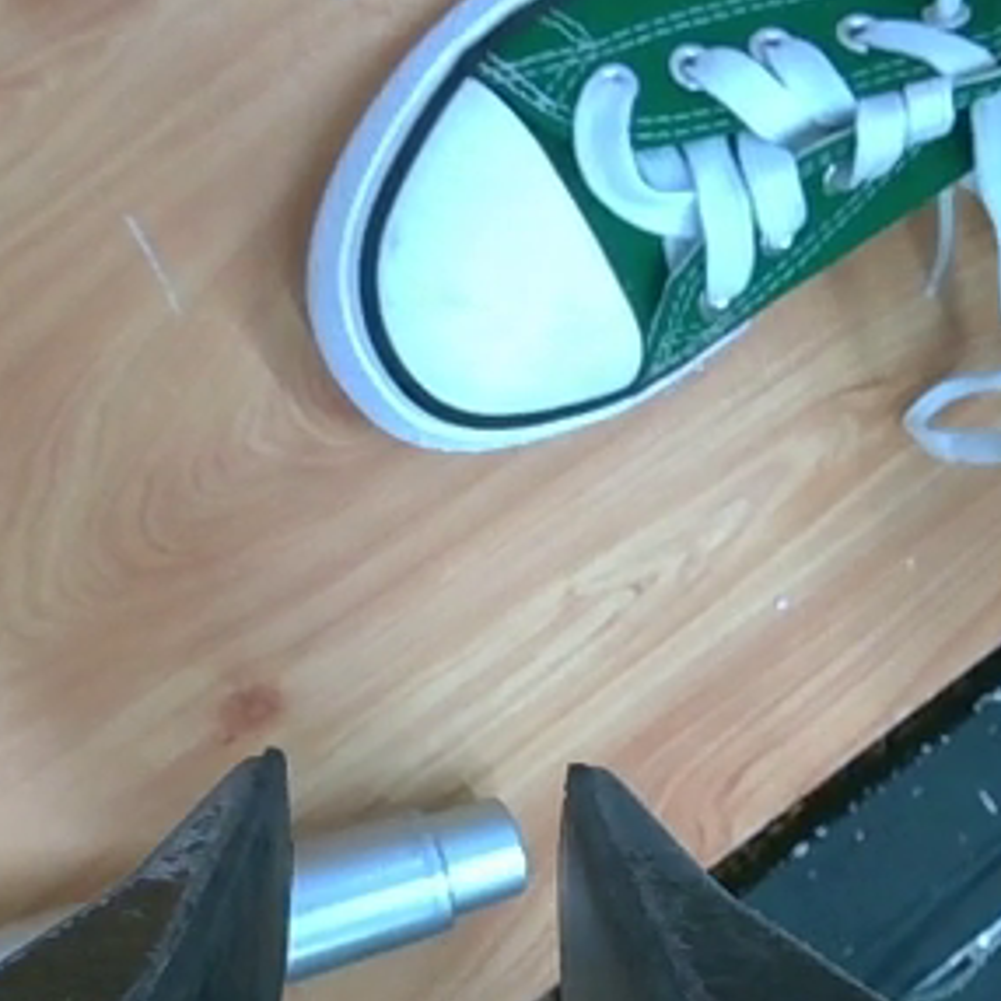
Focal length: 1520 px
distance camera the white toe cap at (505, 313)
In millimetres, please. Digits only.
306
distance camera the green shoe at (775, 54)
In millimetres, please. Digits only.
303
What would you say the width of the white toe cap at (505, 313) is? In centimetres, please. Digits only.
4.5
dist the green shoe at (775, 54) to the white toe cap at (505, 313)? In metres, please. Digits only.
0.075
